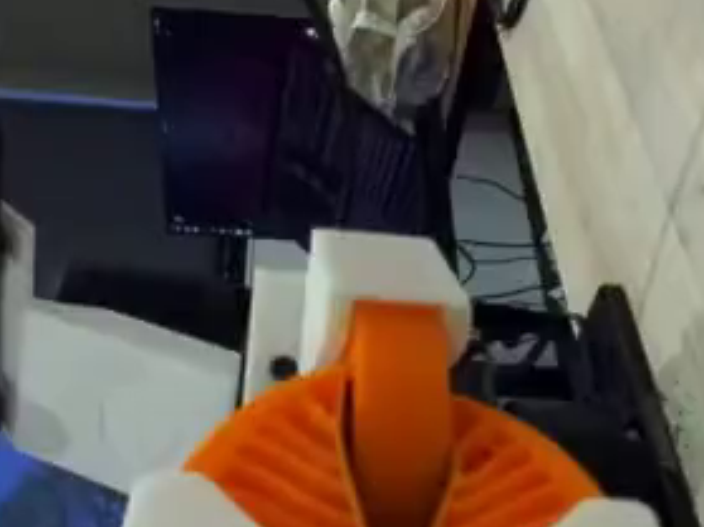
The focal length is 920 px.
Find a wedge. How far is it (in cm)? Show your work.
Pixel: (402, 389)
Edges: (349, 447), (453, 440)
Apparent size = √((453 − 349)² + (447 − 440)²) = 104 px
Physical size ≈ 1.9 cm
Depth = focal length × physical size ÷ apparent size = 920 × 1.9 ÷ 104 = 16.8 cm
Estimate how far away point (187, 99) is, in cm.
200.2
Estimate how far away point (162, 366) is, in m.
0.294
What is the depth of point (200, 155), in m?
2.074
